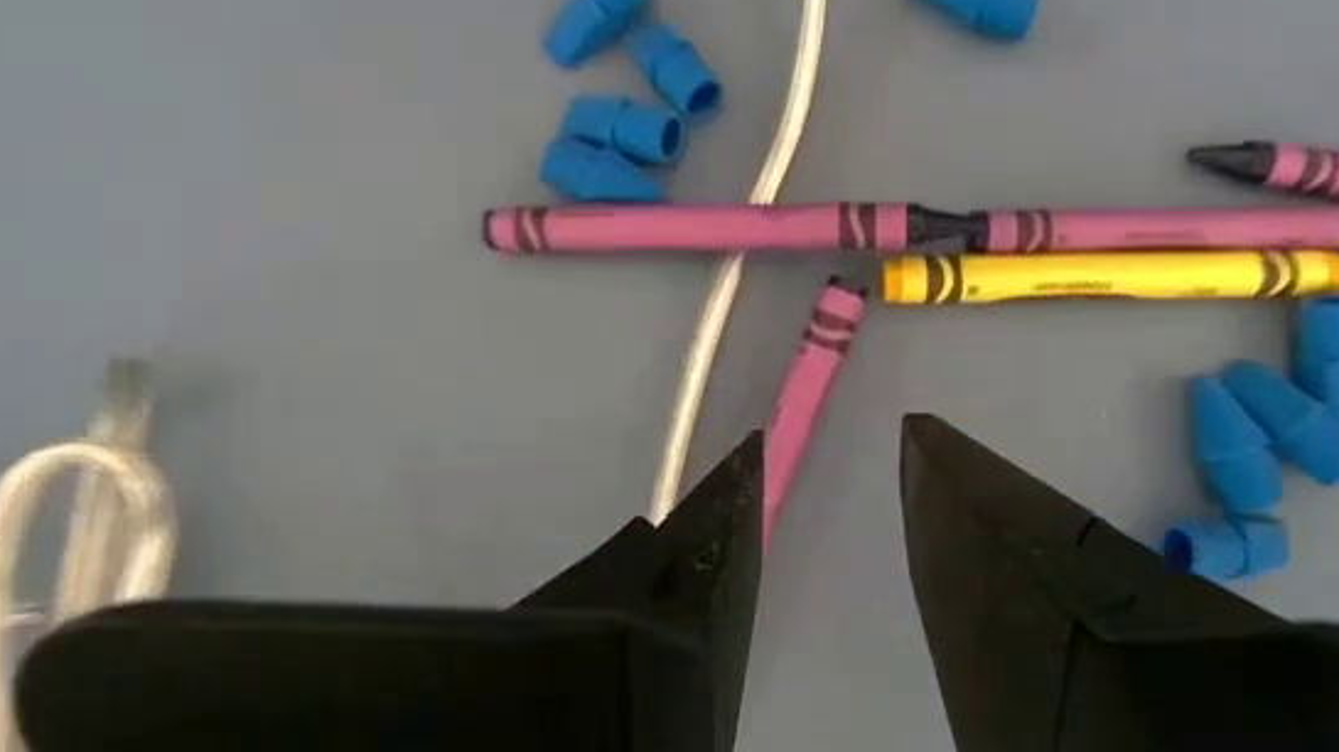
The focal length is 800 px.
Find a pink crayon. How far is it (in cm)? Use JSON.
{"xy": [839, 224], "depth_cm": 14.0}
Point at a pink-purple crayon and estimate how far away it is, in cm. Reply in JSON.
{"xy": [1286, 165], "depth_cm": 14.5}
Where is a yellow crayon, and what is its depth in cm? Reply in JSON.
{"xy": [1155, 274], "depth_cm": 14.2}
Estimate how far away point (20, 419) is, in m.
0.156
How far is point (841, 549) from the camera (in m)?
0.146
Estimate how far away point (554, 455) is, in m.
0.150
